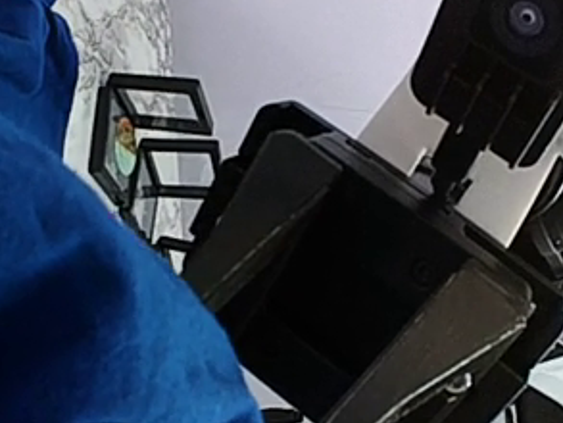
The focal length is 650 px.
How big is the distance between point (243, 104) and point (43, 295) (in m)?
0.70

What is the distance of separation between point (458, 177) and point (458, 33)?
4.6cm

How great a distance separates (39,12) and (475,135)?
0.22 meters

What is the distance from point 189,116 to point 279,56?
0.27m

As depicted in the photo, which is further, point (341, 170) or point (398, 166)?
point (398, 166)

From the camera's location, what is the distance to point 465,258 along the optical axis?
0.15m

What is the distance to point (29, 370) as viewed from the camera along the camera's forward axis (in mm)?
70

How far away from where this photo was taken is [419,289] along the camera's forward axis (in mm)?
160

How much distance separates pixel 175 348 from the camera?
8.0 cm

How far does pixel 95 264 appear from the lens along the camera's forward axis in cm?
7.3

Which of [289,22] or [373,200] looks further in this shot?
[289,22]

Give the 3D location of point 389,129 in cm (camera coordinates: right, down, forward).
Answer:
(3.1, -2.4, 18.7)

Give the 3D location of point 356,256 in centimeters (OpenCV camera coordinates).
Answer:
(1.9, 1.1, 16.4)

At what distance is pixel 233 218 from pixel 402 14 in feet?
2.17

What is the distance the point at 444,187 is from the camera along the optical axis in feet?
0.57

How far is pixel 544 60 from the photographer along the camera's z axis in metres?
0.13

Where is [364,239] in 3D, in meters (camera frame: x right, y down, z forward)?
(0.021, 0.007, 0.162)

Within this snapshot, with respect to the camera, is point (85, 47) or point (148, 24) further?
point (148, 24)

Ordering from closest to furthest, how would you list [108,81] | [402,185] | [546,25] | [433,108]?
1. [546,25]
2. [433,108]
3. [402,185]
4. [108,81]

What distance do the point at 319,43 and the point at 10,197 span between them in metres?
0.71

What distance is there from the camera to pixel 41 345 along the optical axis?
0.231 feet

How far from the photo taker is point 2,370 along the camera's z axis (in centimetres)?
7.0

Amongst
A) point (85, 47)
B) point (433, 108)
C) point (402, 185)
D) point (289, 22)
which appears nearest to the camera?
point (433, 108)
